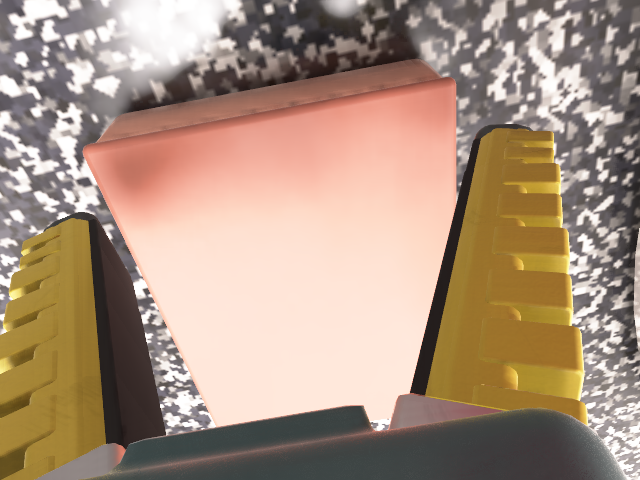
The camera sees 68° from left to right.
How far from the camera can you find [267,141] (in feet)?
0.535

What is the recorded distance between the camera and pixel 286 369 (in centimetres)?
22.9

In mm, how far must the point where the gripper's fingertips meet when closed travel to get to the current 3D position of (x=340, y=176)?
40

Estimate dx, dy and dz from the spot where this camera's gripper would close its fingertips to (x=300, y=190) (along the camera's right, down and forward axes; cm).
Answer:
(0.2, -1.0, 3.5)

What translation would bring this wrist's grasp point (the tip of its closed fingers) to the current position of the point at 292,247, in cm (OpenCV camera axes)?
(-0.2, 1.1, 4.9)

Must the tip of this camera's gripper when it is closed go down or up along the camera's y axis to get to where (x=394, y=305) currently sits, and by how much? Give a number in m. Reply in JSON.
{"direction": "down", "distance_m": 0.037}

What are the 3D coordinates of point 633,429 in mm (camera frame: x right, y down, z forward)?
(230, 139, 346)

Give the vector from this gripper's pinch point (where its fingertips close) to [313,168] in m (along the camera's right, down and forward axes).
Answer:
(0.007, -0.018, 0.030)

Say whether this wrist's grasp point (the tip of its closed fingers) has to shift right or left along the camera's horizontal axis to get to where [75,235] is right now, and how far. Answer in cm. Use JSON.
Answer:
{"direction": "left", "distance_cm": 5.5}

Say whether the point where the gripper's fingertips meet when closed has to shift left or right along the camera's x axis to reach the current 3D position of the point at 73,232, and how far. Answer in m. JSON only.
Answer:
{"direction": "left", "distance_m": 0.056}

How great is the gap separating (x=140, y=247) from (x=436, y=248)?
0.388 ft

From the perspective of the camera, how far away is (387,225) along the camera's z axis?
186 mm

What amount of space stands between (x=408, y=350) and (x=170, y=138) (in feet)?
0.476

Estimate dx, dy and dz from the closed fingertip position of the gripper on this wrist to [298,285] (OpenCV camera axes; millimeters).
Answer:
(0, 27, 60)

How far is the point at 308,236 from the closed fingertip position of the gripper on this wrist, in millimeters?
47

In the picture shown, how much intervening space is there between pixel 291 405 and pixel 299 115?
0.506ft

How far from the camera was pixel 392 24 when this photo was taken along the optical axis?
178 mm

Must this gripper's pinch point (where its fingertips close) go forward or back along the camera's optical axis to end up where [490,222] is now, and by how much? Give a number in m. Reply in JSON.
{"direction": "back", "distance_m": 0.049}

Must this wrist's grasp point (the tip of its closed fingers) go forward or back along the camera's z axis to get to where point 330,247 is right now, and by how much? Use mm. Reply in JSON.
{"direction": "forward", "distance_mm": 50}

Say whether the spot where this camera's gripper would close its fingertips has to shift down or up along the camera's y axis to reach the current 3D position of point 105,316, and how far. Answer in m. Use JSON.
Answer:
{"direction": "down", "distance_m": 0.024}
